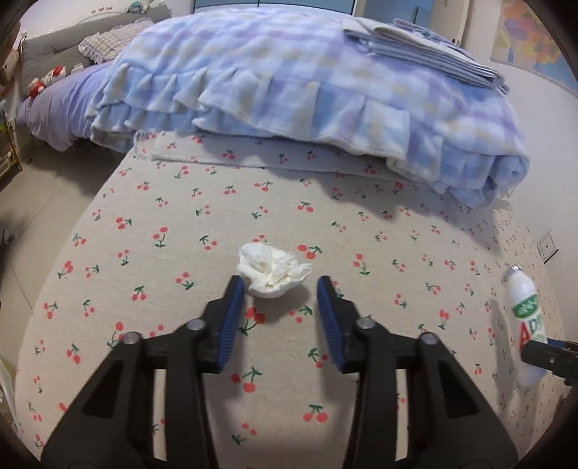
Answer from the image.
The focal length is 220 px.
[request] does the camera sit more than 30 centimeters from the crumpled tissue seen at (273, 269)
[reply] no
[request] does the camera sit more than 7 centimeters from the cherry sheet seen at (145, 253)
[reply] yes
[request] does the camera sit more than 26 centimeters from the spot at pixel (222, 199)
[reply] no
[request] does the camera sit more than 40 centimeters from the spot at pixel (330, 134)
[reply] no
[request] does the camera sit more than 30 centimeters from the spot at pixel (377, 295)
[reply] no
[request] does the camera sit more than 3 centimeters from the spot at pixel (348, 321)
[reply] yes
